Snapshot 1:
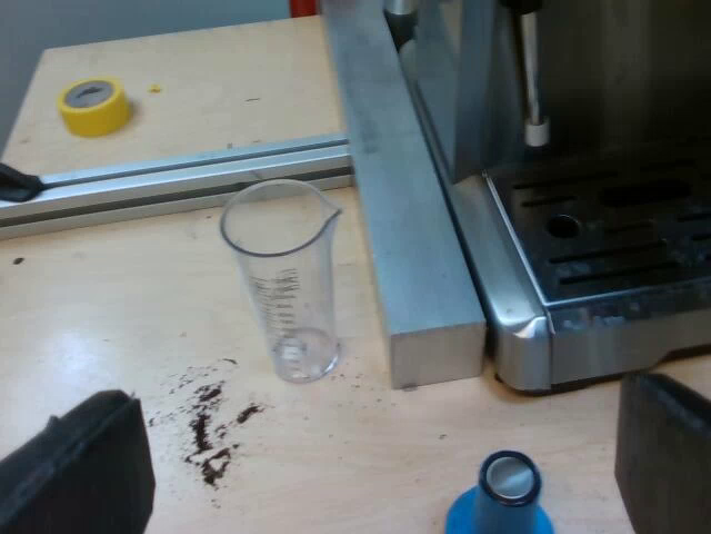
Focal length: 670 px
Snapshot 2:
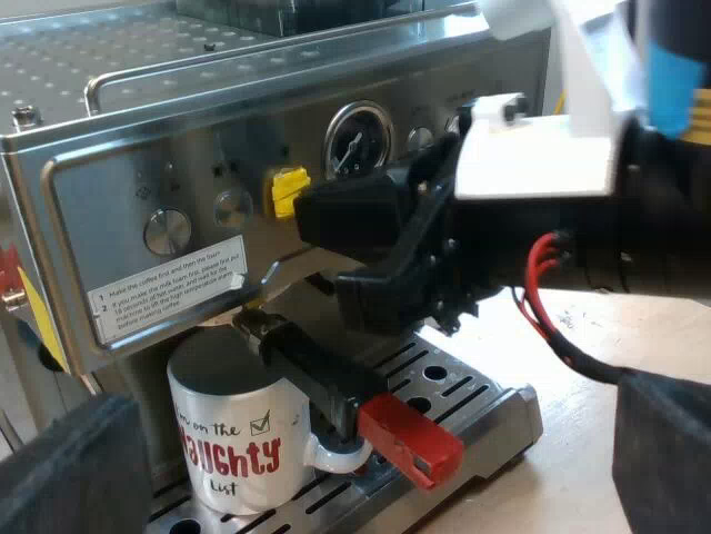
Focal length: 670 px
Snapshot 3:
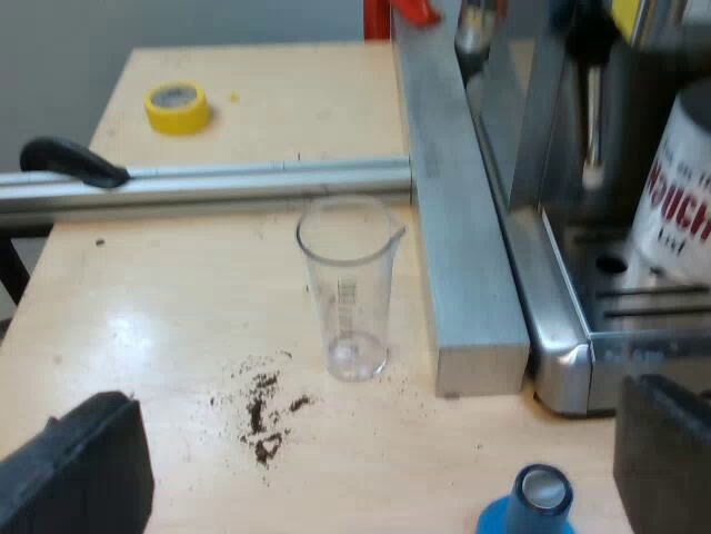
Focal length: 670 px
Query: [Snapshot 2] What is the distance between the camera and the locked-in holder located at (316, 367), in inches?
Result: About 12.4 inches from the camera.
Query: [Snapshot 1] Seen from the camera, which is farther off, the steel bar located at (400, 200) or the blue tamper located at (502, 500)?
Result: The steel bar is the more distant one.
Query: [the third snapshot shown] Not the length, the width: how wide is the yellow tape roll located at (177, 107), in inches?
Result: Roughly 2.2 inches.
